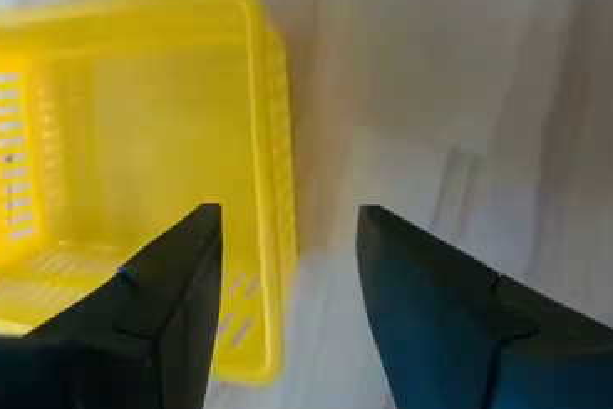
The distance from the gripper fingertips to the yellow basket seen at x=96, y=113 is what? 15.3 cm
